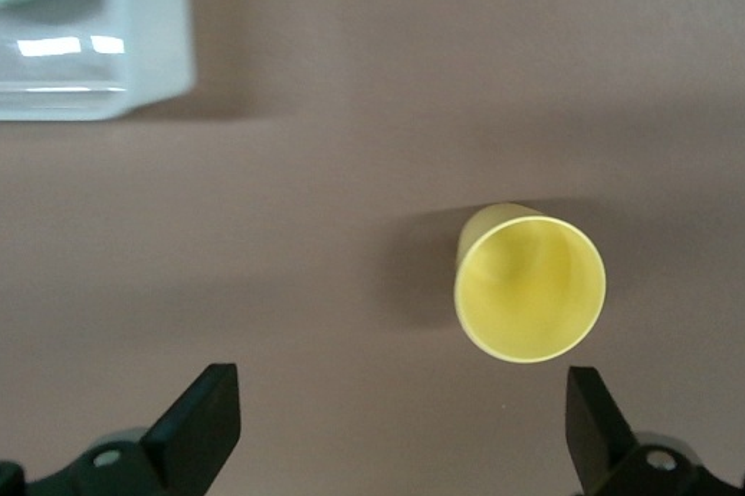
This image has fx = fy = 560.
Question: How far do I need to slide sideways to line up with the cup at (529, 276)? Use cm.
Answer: Right 6.9 centimetres.

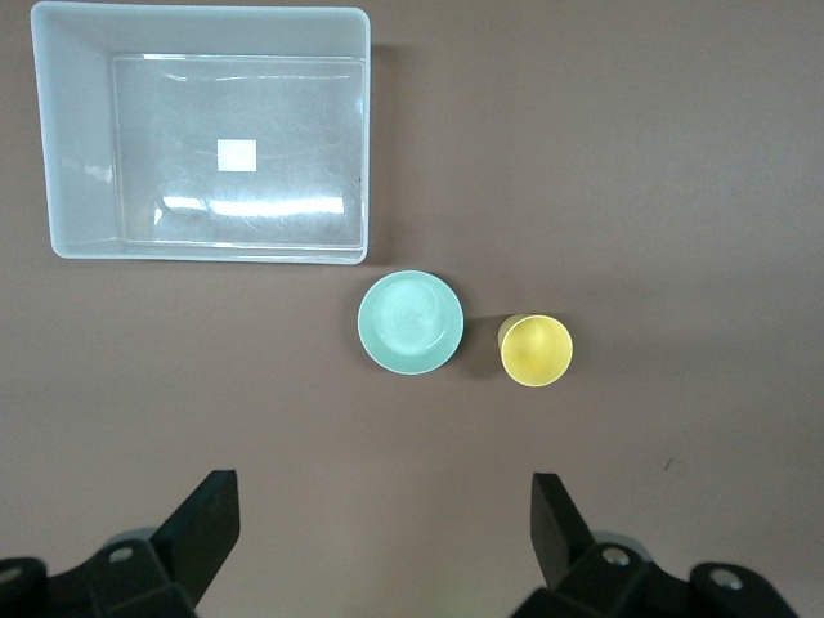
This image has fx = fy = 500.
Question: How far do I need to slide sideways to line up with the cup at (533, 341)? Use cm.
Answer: Right 14.6 centimetres.

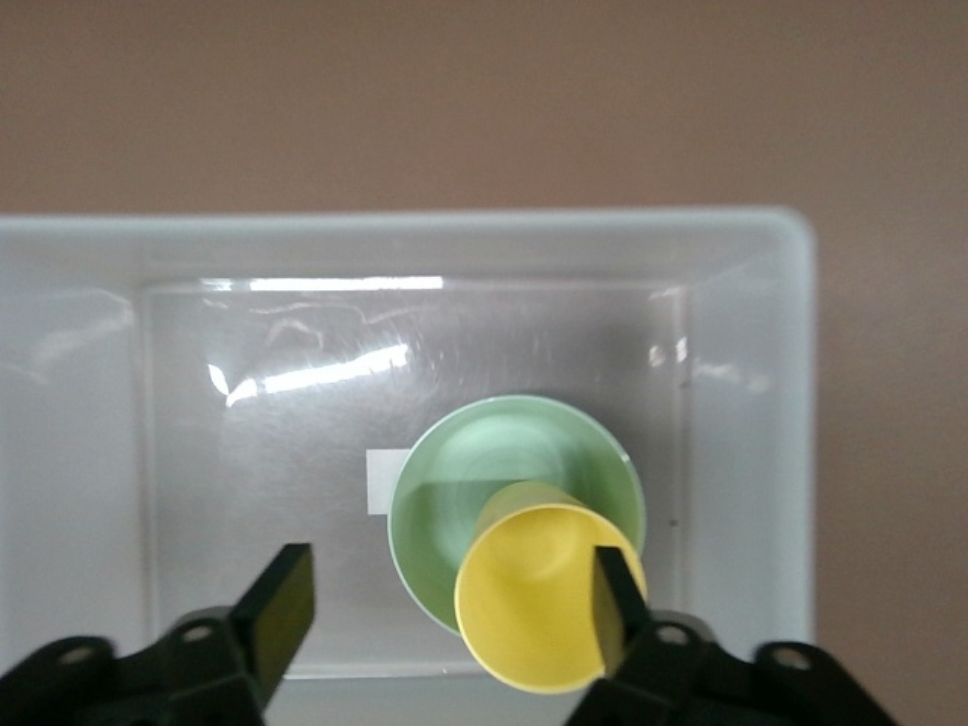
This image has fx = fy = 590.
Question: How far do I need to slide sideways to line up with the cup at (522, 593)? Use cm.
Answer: Right 2.7 centimetres.

